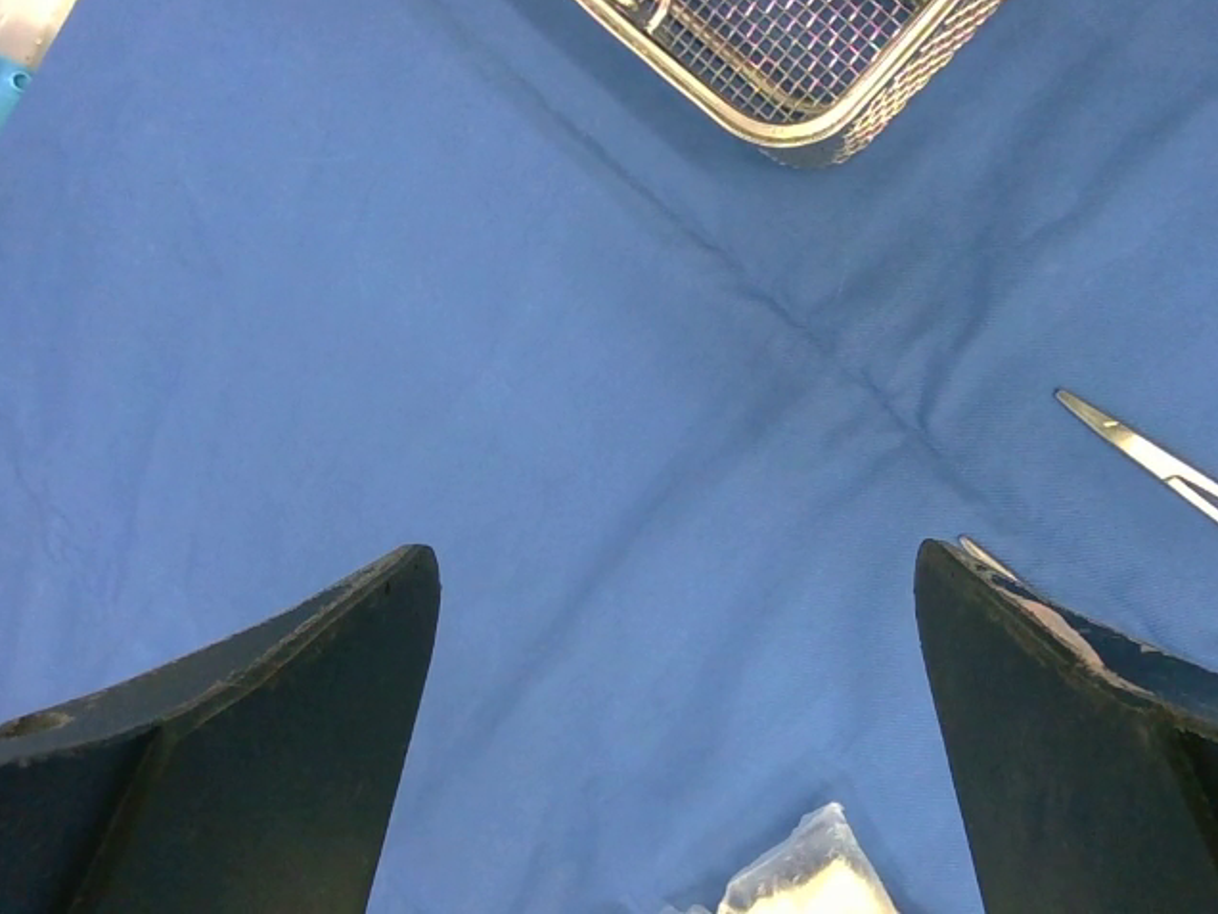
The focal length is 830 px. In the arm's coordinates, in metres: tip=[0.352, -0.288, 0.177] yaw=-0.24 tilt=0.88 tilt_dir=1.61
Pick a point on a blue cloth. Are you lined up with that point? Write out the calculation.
Blue cloth: at (374, 290)
Going straight down, the gripper lands at: (818, 486)
Error right in the image ≈ -0.186 m
Error up in the image ≈ 0.080 m
Image right, in the arm's axes = (cos(yaw), sin(yaw)) = (cos(-0.24), sin(-0.24)) = (0.971, -0.238)
Image up, in the arm's axes = (-sin(yaw), cos(yaw)) = (0.238, 0.971)
Move = error right × image right + error up × image up = -0.186 × (0.971, -0.238) + 0.080 × (0.238, 0.971) = (-0.162, 0.122) m
New position = tip + move = (0.352, -0.288) + (-0.162, 0.122) = (0.190, -0.166) m
Length of the move = √((-0.162)² + 0.122²) = 0.203 m
Lined up (within 0.02 m)? 0.203 ≥ 0.02, so no
